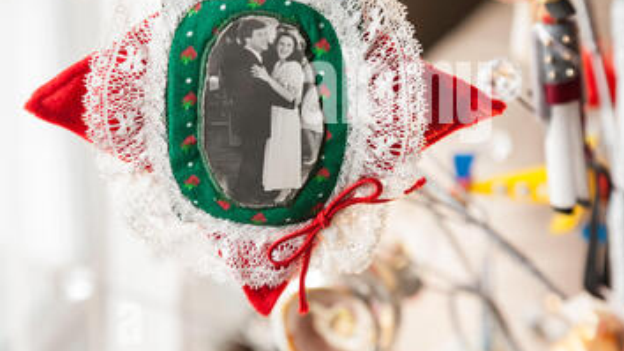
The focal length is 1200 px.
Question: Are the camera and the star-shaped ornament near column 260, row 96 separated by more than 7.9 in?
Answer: Yep.

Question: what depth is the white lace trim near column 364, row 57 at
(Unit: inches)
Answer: About 13.3 in.

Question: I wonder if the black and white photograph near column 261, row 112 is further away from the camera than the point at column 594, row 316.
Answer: Nope.

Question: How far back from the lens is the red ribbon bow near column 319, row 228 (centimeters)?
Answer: About 34.8 cm.

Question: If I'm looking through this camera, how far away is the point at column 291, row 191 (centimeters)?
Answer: About 34.4 cm.

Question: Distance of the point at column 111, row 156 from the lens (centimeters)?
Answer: About 34.6 cm.

